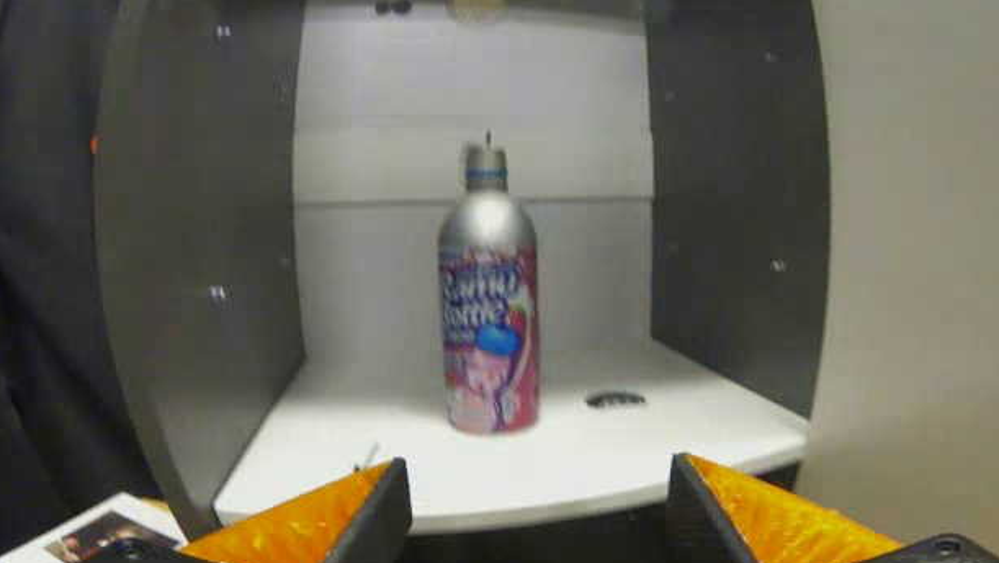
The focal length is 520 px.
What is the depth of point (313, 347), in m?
0.44
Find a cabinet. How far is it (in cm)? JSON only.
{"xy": [201, 184], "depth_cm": 22.9}
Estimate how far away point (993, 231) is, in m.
0.17
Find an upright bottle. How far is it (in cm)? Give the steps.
Pixel: (489, 293)
Edge pixels: (438, 285), (536, 282)
Apparent size = sqrt((536 - 438)^2 + (285 - 282)^2) = 98 px
Actual size: about 5.7 cm
Distance = focal length * actual size / apparent size = 520 * 5.7 / 98 = 30.2 cm
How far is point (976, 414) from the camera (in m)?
0.17
